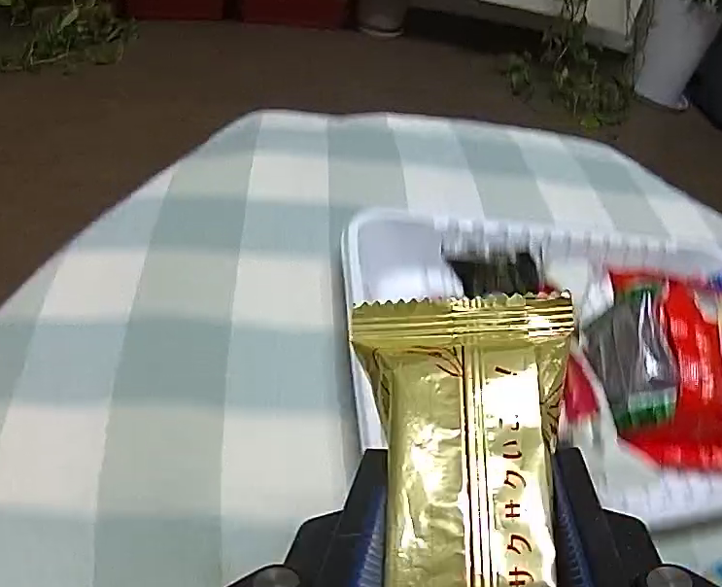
Question: Does the surface at (14,555) appear deeper in the image than the surface at (614,338)?
Answer: no

Question: Please verify whether the lens is less than 90 centimeters from the surface at (434,36).
Answer: no

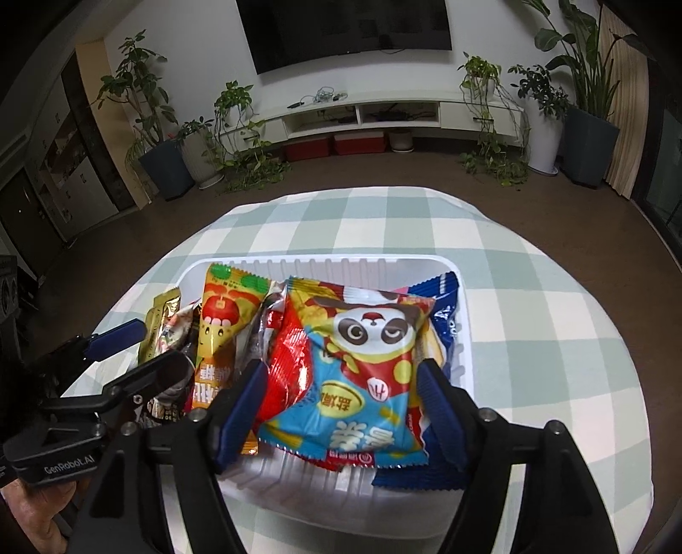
Question: Does the surface at (372,276) appear deeper in the image than the surface at (368,316)?
Answer: yes

Question: Please verify whether the lens is less than 210 centimeters from the surface at (315,121).
Answer: yes

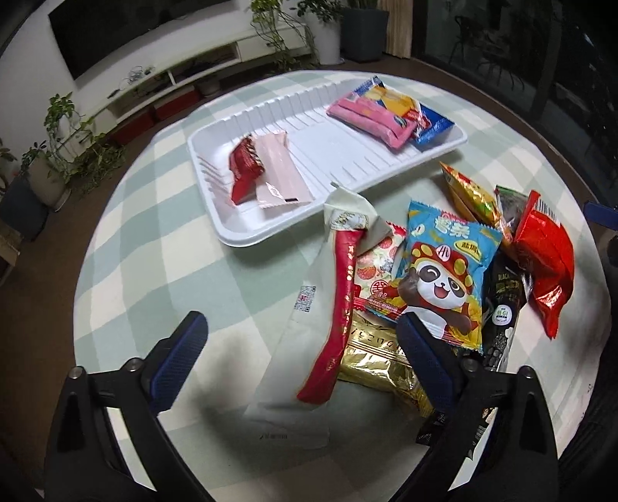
Question: Please verify whether the lens is less than 30 centimeters from the surface at (201,246).
Answer: yes

